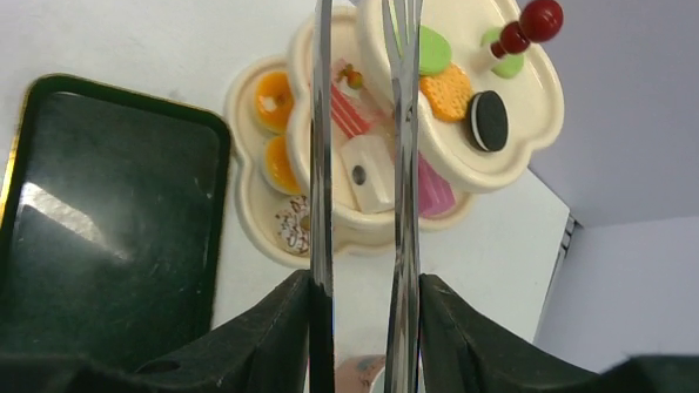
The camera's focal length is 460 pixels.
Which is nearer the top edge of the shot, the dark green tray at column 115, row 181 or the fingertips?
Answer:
the dark green tray at column 115, row 181
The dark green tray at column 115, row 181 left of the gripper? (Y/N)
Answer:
Y
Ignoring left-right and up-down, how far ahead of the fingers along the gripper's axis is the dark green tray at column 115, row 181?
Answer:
23.0 centimetres
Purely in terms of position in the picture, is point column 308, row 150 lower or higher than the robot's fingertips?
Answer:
higher
